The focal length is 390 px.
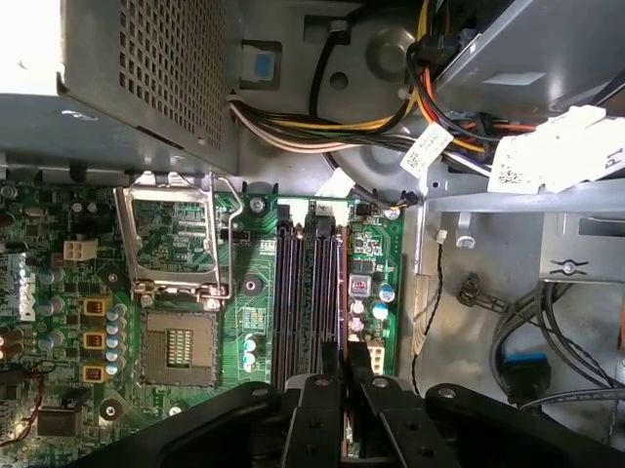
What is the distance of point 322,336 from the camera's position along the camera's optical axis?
8.09 inches

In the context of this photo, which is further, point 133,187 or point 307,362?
point 307,362

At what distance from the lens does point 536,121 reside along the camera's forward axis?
0.207 metres

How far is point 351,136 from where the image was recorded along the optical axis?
201mm

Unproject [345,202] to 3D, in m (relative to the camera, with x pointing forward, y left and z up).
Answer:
(0.205, -0.017, 0.019)

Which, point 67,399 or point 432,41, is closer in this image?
point 432,41

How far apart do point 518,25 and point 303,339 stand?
6.43 inches

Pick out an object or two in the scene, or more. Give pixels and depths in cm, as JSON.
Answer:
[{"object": "processor socket", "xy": [176, 262], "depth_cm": 20.8}]

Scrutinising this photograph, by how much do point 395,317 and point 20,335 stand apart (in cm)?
20.7

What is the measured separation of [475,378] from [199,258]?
176 millimetres

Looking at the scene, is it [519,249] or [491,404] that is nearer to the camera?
[491,404]

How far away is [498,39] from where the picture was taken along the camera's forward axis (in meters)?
0.116

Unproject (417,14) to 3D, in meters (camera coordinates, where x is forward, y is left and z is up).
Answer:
(0.209, -0.057, 0.123)

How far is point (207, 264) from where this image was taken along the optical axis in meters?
0.207

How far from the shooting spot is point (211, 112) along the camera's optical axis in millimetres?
157

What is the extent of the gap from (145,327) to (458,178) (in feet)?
0.621

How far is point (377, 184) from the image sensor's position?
0.216 m

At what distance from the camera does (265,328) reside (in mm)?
212
